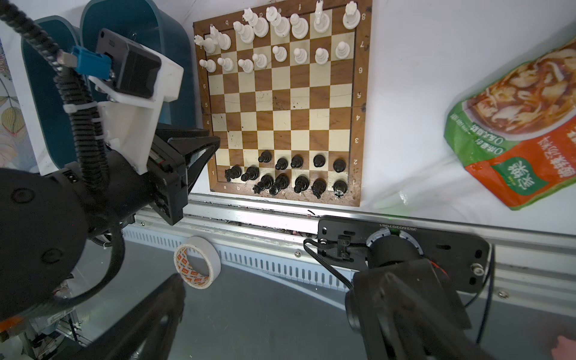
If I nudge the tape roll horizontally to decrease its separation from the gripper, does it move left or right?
Right
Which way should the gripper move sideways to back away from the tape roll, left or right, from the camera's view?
Right
